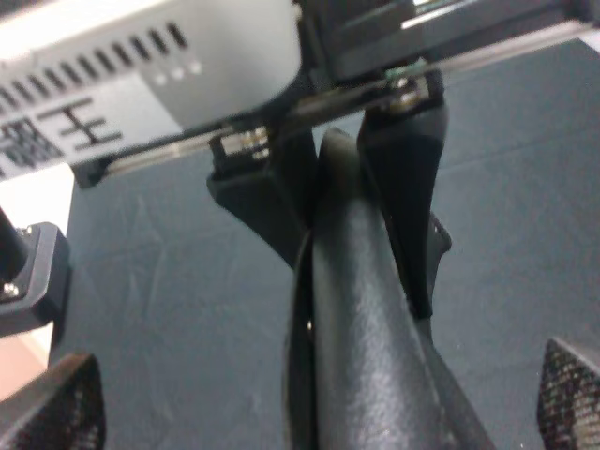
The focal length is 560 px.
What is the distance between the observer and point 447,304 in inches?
15.79

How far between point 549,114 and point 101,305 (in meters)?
0.435

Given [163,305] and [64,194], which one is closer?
[163,305]

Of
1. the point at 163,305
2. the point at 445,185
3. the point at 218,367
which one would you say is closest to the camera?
the point at 218,367

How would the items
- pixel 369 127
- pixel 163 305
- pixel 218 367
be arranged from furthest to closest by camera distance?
pixel 163 305 > pixel 218 367 > pixel 369 127

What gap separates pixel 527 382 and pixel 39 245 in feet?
1.252

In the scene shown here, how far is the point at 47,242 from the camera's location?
470mm

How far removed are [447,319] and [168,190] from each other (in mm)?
279

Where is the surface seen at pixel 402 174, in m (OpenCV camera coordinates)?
(0.029, -0.015, 0.154)

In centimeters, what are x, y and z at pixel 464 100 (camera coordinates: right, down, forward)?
(16.8, -12.9, 57.3)

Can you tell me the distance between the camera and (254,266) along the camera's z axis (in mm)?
447

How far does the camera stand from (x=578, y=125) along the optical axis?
0.525 metres

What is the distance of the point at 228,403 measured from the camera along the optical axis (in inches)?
14.39

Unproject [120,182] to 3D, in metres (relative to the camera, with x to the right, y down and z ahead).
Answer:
(-0.170, -0.044, 0.543)

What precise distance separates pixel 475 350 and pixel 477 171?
18.4 centimetres

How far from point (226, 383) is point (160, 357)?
0.054m

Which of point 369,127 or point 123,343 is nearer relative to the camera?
point 369,127

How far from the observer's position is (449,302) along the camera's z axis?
15.84 inches

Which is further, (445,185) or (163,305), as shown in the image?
(445,185)

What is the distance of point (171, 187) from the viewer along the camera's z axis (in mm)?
529

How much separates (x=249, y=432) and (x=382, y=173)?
0.811 ft

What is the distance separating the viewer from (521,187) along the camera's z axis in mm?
476

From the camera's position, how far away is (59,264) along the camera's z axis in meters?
0.461
